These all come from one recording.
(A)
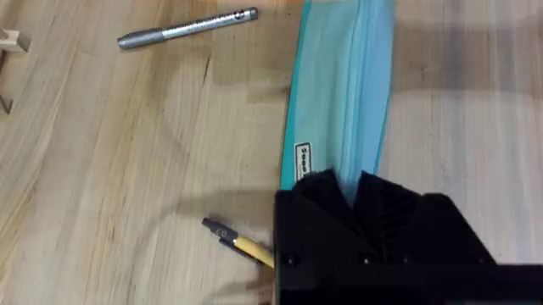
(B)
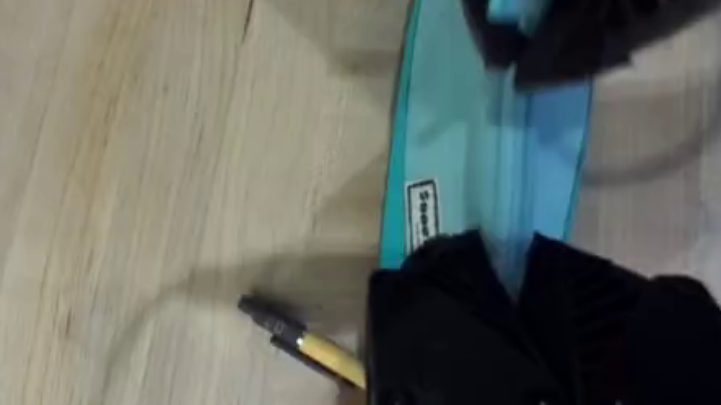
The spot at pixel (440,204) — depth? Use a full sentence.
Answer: The camera is separated from the spot at pixel (440,204) by 8.4 inches.
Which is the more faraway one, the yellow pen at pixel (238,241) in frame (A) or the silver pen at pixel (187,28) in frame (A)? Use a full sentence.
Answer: Given the yellow pen at pixel (238,241) in frame (A) and the silver pen at pixel (187,28) in frame (A), the farther one from the lens is the silver pen.
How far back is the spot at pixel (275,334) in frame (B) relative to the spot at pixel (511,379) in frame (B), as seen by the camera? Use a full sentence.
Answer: The distance from the camera to the spot at pixel (275,334) in frame (B) exceeds that to the spot at pixel (511,379) in frame (B) by 5.3 inches.
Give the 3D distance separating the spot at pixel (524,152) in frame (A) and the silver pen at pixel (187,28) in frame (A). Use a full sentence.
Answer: A straight line from the spot at pixel (524,152) in frame (A) to the silver pen at pixel (187,28) in frame (A) would be 13.3 inches long.
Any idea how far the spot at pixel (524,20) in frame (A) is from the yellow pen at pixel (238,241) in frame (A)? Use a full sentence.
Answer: As the crow flies, the spot at pixel (524,20) in frame (A) to the yellow pen at pixel (238,241) in frame (A) is 13.9 inches.
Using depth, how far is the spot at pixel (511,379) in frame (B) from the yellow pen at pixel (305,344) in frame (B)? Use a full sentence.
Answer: In the real scene, the spot at pixel (511,379) in frame (B) and the yellow pen at pixel (305,344) in frame (B) are separated by 5.8 inches, point to point.
